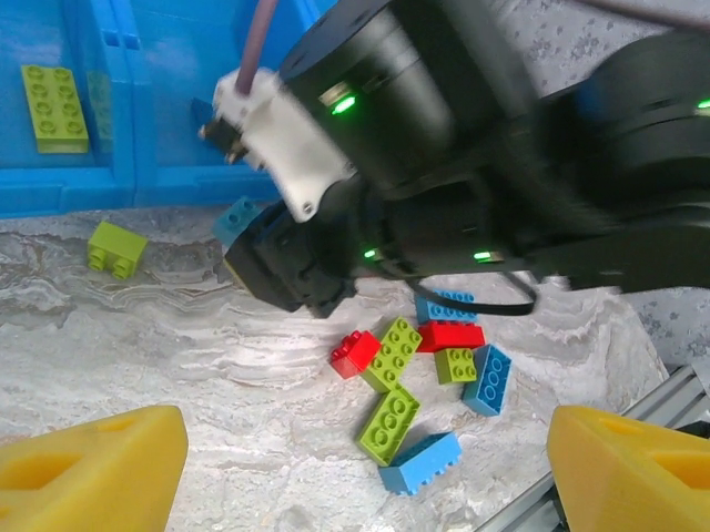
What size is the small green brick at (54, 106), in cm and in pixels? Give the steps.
Physical size: about 6.7 cm
Opposite edges: (46, 67), (64, 152)
Size in the image = sqrt((64 - 46)^2 + (152 - 67)^2) = 87 px
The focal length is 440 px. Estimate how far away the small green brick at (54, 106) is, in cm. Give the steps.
Depth = focal length * physical size / size in the image = 440 * 6.7 / 87 = 33.9 cm
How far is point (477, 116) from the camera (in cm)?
14.1
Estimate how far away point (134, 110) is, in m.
0.260
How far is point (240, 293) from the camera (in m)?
0.353
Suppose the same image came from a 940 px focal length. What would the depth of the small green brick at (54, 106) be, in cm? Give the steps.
Depth = focal length * physical size / size in the image = 940 * 6.7 / 87 = 72.4 cm
